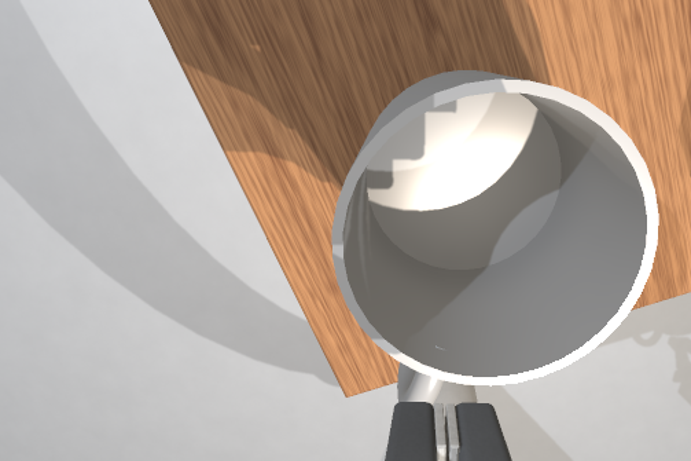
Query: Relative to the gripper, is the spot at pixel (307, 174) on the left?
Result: Yes.
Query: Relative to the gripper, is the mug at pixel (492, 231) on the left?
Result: No.
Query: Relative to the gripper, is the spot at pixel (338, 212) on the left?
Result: Yes.
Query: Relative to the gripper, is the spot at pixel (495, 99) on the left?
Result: No.
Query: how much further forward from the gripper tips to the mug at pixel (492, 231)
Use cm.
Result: 10.7 cm.
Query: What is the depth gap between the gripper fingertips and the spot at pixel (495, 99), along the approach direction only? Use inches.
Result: 4.3 in.
